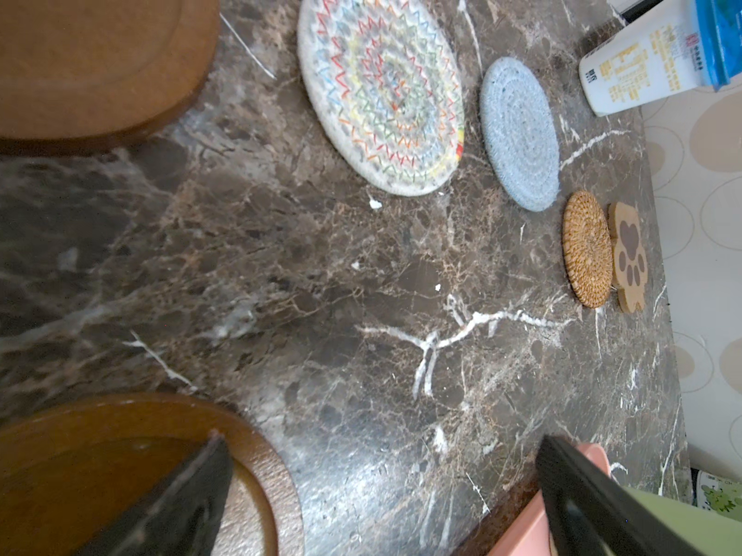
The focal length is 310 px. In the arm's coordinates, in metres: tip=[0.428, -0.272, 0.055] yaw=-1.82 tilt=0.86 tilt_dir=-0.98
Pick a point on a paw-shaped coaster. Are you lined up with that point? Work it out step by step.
Paw-shaped coaster: pixel (631, 267)
Going straight down, the gripper lands at: (319, 423)
Offset right in the image ≈ 0.391 m
Offset up in the image ≈ 0.096 m
Image right, in the arm's axes = (cos(yaw), sin(yaw)) = (cos(-1.82), sin(-1.82)) = (-0.247, -0.969)
Image up, in the arm's axes = (-sin(yaw), cos(yaw)) = (0.969, -0.247)
Move = offset right * image right + offset up * image up = 0.391 * (-0.247, -0.969) + 0.096 * (0.969, -0.247) = (-0.004, -0.403) m
Target = tip + move = (0.428, -0.272) + (-0.004, -0.403) = (0.424, -0.675) m
Distance to move = sqrt((-0.004)^2 + (-0.403)^2) = 0.403 m
Lined up (within 0.02 m)? 0.403 >= 0.02, so no
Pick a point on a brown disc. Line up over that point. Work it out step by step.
Brown disc: pixel (585, 228)
Going straight down, the gripper lands at: (319, 423)
Offset right in the image ≈ 0.267 m
Offset up in the image ≈ 0.119 m
Image right, in the arm's axes = (cos(yaw), sin(yaw)) = (cos(-1.82), sin(-1.82)) = (-0.247, -0.969)
Image up, in the arm's axes = (-sin(yaw), cos(yaw)) = (0.969, -0.247)
Move = offset right * image right + offset up * image up = 0.267 * (-0.247, -0.969) + 0.119 * (0.969, -0.247) = (0.049, -0.288) m
Target = tip + move = (0.428, -0.272) + (0.049, -0.288) = (0.477, -0.560) m
Distance to move = sqrt(0.049^2 + (-0.288)^2) = 0.292 m
Lined up to begin with (within 0.02 m)? 0.292 >= 0.02, so no
